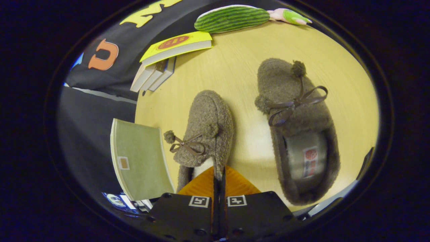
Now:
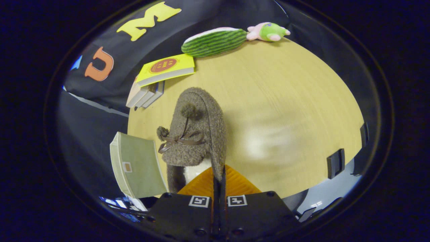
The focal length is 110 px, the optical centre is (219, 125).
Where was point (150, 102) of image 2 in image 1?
[158, 84]
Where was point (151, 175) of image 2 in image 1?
[154, 172]
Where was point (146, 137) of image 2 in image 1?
[151, 124]
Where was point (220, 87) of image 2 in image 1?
[248, 60]
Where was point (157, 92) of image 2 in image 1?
[166, 72]
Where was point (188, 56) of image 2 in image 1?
[203, 33]
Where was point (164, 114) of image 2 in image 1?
[173, 96]
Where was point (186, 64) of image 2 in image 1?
[201, 38]
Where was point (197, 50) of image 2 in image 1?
[214, 24]
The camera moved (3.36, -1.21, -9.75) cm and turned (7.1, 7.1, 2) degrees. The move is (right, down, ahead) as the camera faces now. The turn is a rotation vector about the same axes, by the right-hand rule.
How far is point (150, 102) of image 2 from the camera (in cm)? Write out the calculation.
In image 1: (158, 84)
Lens distortion: too large to triangulate
Depth ≈ 50.1 cm
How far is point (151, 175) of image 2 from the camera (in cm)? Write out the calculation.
In image 1: (154, 172)
Lens distortion: too large to triangulate
Depth ≈ 31.1 cm
